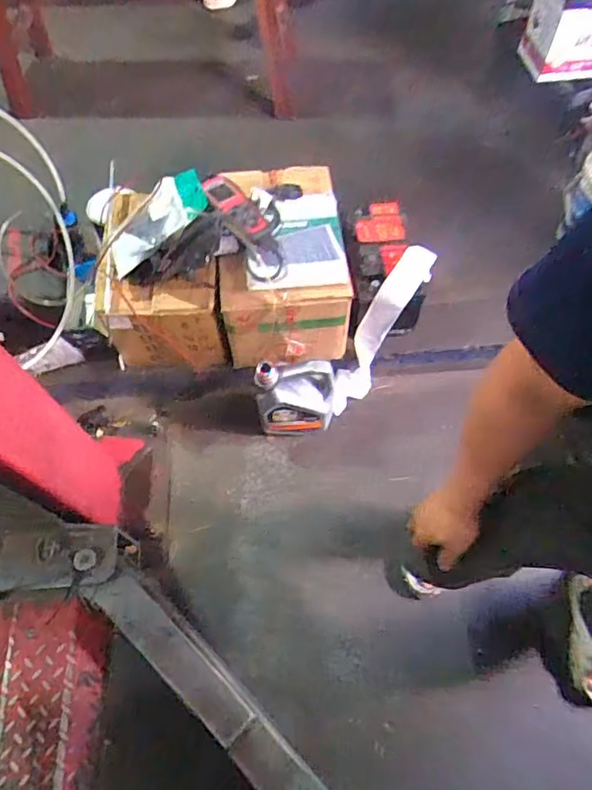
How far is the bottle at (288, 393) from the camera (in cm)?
134.1
